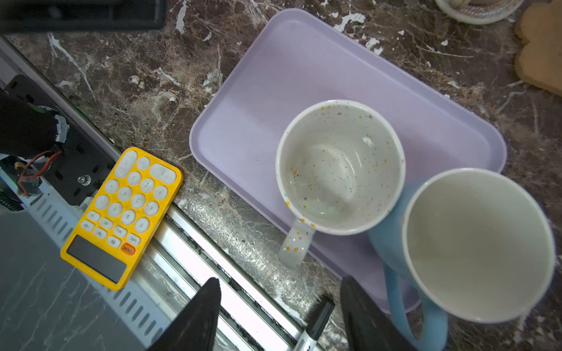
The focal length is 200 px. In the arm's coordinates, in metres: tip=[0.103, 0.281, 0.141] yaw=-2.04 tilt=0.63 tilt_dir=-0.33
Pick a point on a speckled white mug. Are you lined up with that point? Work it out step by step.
Speckled white mug: at (340, 163)
Where the gripper would land if it went straight down: (283, 262)
Gap right in the image ≈ 0.060 m
Gap up in the image ≈ 0.082 m
Image right, in the arm's axes = (cos(yaw), sin(yaw)) = (cos(-2.04), sin(-2.04)) = (-0.452, -0.892)
Image up, in the arm's axes = (-sin(yaw), cos(yaw)) = (0.892, -0.452)
Move = gap right × image right + gap up × image up = 0.060 × (-0.452, -0.892) + 0.082 × (0.892, -0.452) = (0.046, -0.091) m
Goal = tip + move = (0.103, 0.281) + (0.046, -0.091) = (0.149, 0.190) m
Length of the move = √(0.046² + (-0.091)²) = 0.102 m
Lined up (within 0.02 m)? 0.102 ≥ 0.02, so no
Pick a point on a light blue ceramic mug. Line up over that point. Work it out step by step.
Light blue ceramic mug: at (463, 238)
Where the gripper would land if it went straight down: (283, 262)
Gap right in the image ≈ 0.143 m
Gap up in the image ≈ 0.012 m
Image right, in the arm's axes = (cos(yaw), sin(yaw)) = (cos(-2.04), sin(-2.04)) = (-0.452, -0.892)
Image up, in the arm's axes = (-sin(yaw), cos(yaw)) = (0.892, -0.452)
Move = gap right × image right + gap up × image up = 0.143 × (-0.452, -0.892) + 0.012 × (0.892, -0.452) = (-0.054, -0.133) m
Goal = tip + move = (0.103, 0.281) + (-0.054, -0.133) = (0.049, 0.148) m
Length of the move = √((-0.054)² + (-0.133)²) = 0.144 m
Lined up already (within 0.02 m)? 0.144 ≥ 0.02, so no
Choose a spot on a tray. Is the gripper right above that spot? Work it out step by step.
Tray: at (303, 65)
Where the gripper would land if it went straight down: (283, 262)
Gap right in the image ≈ 0.021 m
Gap up in the image ≈ 0.204 m
Image right, in the arm's axes = (cos(yaw), sin(yaw)) = (cos(-2.04), sin(-2.04)) = (-0.452, -0.892)
Image up, in the arm's axes = (-sin(yaw), cos(yaw)) = (0.892, -0.452)
Move = gap right × image right + gap up × image up = 0.021 × (-0.452, -0.892) + 0.204 × (0.892, -0.452) = (0.172, -0.111) m
Goal = tip + move = (0.103, 0.281) + (0.172, -0.111) = (0.275, 0.170) m
Length of the move = √(0.172² + (-0.111)²) = 0.205 m
Lined up (within 0.02 m)? 0.205 ≥ 0.02, so no
